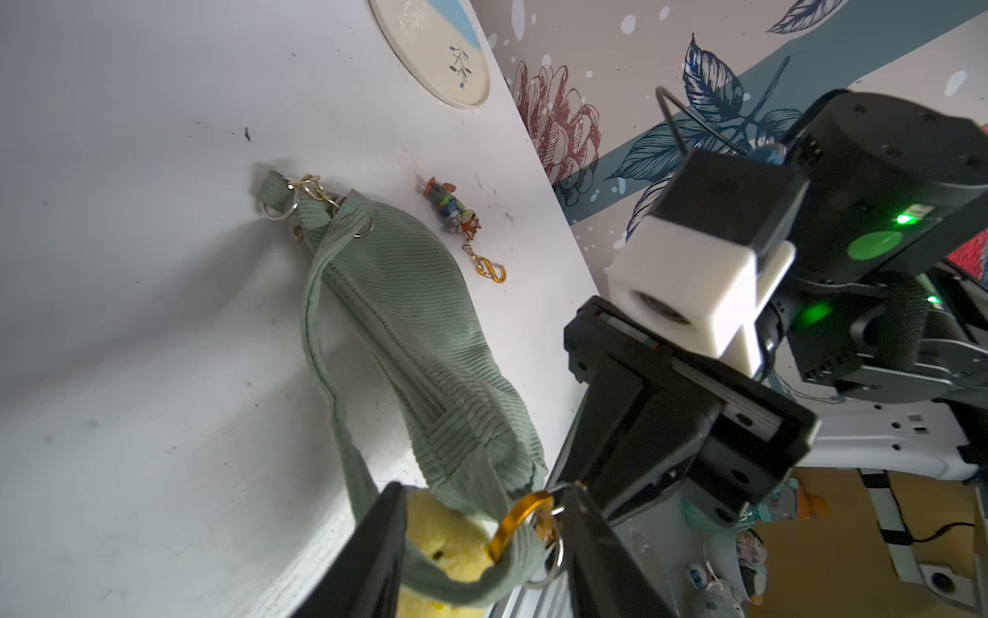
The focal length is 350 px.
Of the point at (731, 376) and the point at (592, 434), the point at (731, 376) is higher.
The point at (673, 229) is 24.5 centimeters above the table.
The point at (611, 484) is 19.5 centimeters above the table.
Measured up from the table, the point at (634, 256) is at 23.5 centimeters.
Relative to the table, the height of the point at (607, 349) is 19.7 centimeters.
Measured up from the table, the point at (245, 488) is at 0.0 centimeters.
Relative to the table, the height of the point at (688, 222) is 24.9 centimeters.
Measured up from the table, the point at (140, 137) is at 0.0 centimeters.
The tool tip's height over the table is 18.9 centimeters.
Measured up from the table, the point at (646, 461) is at 20.8 centimeters.
